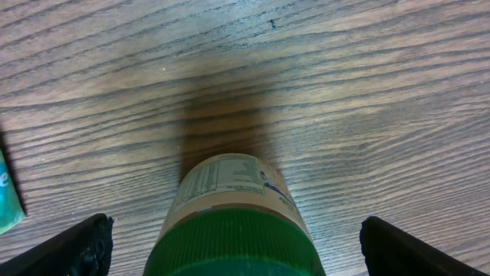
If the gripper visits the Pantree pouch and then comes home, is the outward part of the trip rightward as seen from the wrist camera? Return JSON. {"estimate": "no"}
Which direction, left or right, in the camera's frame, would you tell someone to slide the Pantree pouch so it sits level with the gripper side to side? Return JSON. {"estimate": "right"}
